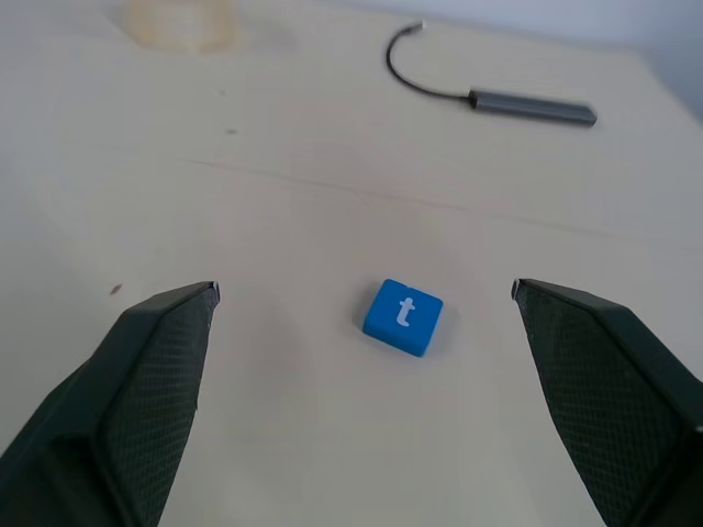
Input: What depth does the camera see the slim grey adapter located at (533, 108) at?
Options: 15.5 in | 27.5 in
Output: 15.5 in
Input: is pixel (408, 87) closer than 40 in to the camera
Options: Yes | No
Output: Yes
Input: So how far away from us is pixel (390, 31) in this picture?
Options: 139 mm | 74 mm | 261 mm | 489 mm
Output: 489 mm
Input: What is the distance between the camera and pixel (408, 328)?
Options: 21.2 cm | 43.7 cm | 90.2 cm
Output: 21.2 cm
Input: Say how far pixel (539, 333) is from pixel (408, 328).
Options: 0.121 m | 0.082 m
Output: 0.121 m
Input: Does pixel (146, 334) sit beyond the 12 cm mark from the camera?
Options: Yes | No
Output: No
